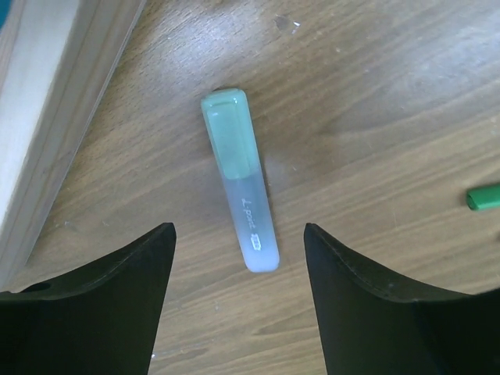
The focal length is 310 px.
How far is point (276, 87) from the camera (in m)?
0.157
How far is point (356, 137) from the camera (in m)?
0.166
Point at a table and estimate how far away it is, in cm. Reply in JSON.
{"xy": [391, 117], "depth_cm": 15.9}
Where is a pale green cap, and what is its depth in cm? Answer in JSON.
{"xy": [232, 137], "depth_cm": 15.5}
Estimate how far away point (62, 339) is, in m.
0.063
